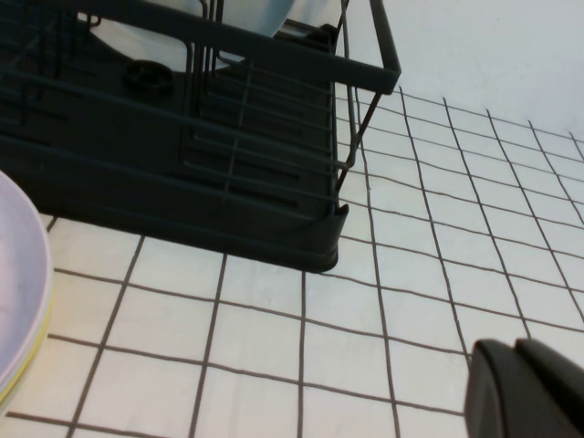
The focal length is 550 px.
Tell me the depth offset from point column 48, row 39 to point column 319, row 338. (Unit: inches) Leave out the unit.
-4.9
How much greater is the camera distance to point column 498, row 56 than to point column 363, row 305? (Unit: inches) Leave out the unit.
8.7
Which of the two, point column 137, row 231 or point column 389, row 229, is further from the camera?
point column 389, row 229
